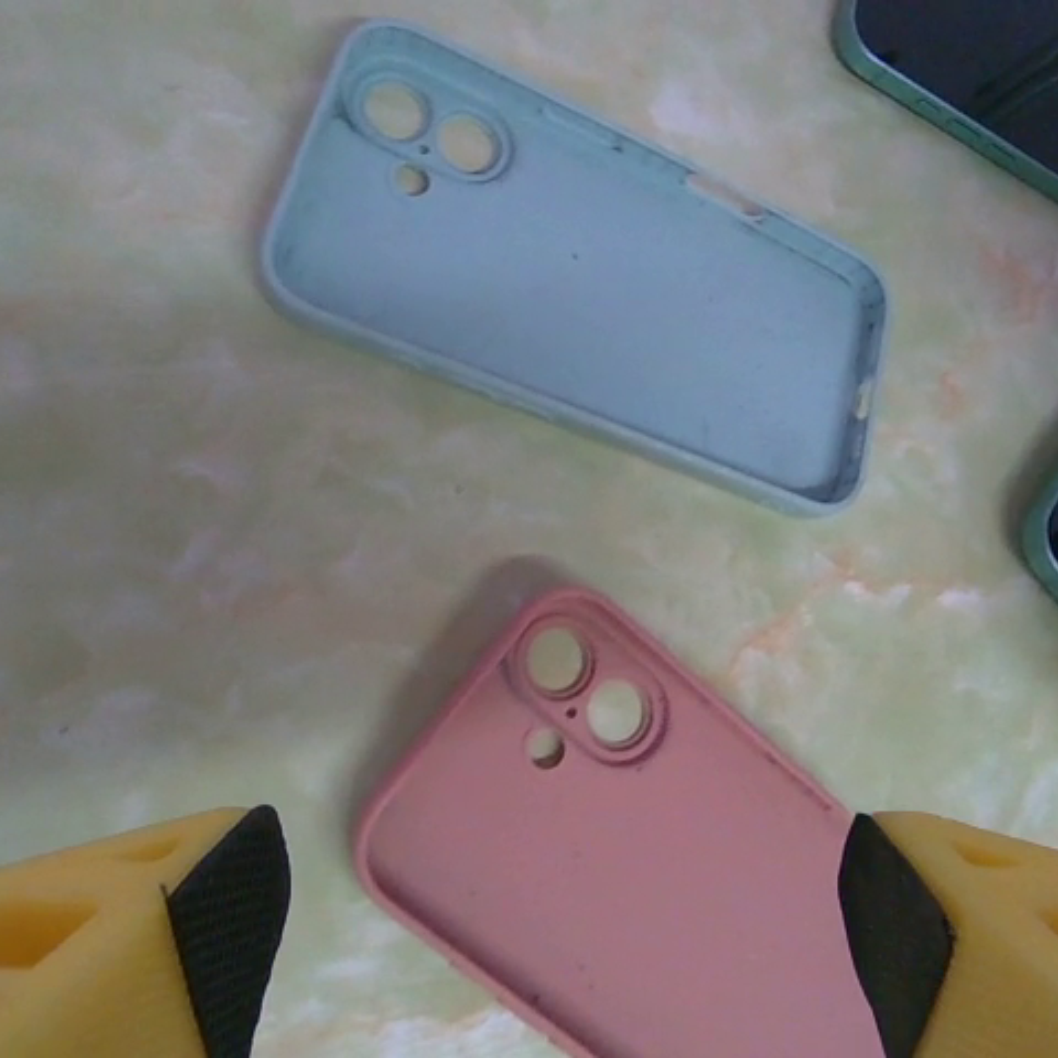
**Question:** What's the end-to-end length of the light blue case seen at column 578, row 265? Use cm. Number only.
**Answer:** 15.2

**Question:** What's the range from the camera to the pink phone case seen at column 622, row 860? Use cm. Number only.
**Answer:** 18.4

